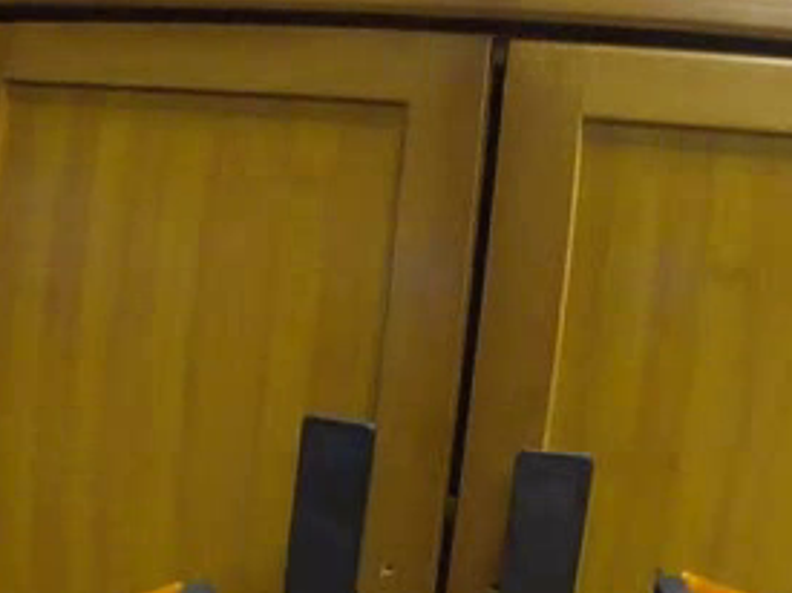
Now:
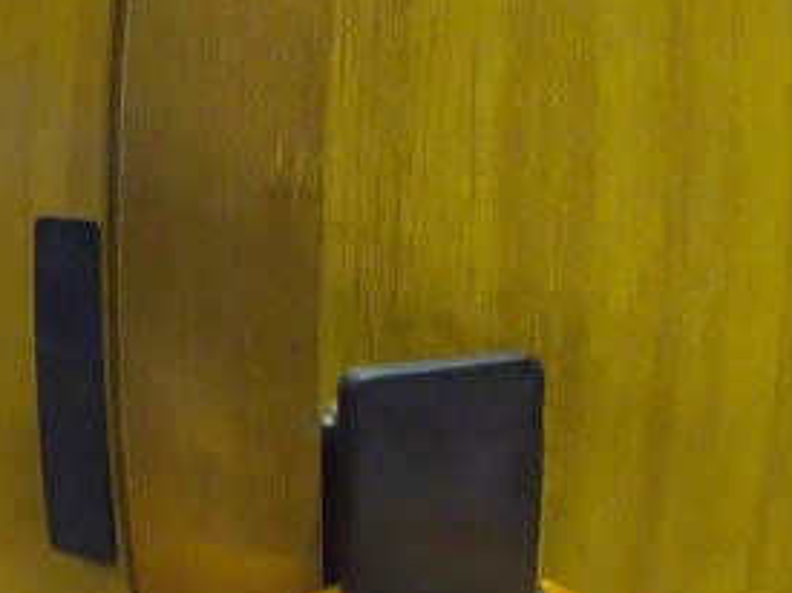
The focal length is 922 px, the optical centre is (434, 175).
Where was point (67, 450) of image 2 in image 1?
out of view
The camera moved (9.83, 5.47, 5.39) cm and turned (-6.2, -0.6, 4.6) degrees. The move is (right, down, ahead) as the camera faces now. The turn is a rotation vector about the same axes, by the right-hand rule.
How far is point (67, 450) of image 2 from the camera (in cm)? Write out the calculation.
Match in image 1: out of view, so can't triangulate
Estimated depth ≈ 30.1 cm
